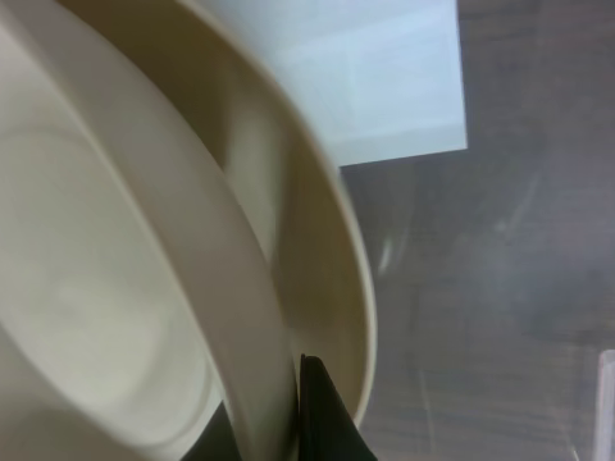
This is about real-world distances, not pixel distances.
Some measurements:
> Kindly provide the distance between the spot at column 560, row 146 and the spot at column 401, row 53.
~0.056 m
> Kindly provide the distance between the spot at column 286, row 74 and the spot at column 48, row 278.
~0.106 m
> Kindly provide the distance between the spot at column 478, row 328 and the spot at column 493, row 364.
~0.016 m
